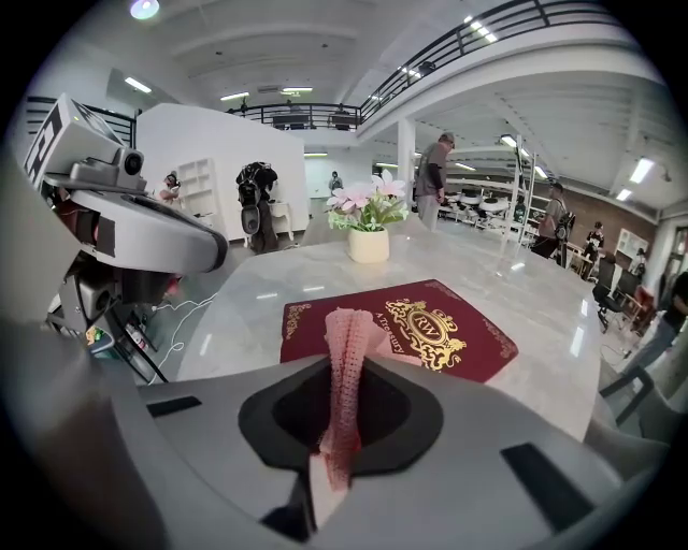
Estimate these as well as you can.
**Question:** Give me the depth of the cloth at (x=349, y=333). [cm] Leave out the unit.
**Answer:** 9.2

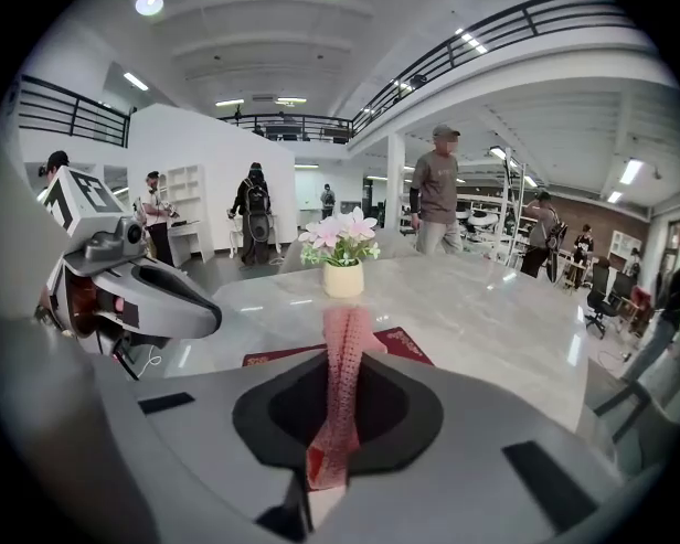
**Question:** Give me the depth of the pink cloth at (x=344, y=349). [cm] Leave out the unit.
**Answer:** 8.7

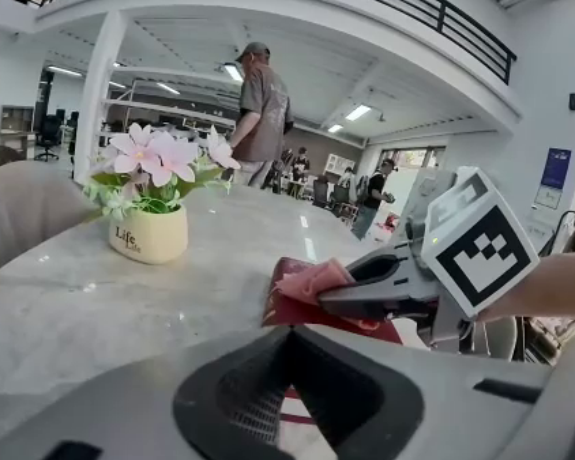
**Question:** Give me the depth of the cloth at (x=307, y=278). [cm] Leave out the unit.
**Answer:** 22.0

